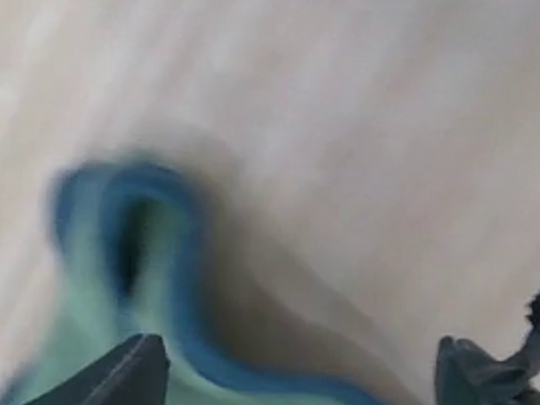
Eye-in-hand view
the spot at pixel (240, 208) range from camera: 25.1 cm
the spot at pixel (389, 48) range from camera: 23.0 cm
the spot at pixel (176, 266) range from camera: 23.5 cm
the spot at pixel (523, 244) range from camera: 21.6 cm
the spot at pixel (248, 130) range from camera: 24.9 cm
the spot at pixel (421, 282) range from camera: 22.8 cm
